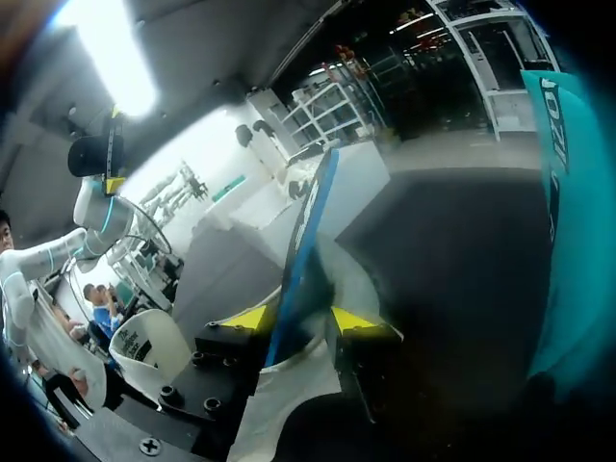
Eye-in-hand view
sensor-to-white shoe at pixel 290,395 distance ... 0.16 m
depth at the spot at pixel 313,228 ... 0.11 m
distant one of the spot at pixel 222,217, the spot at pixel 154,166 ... the spot at pixel 154,166
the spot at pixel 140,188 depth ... 3.41 m
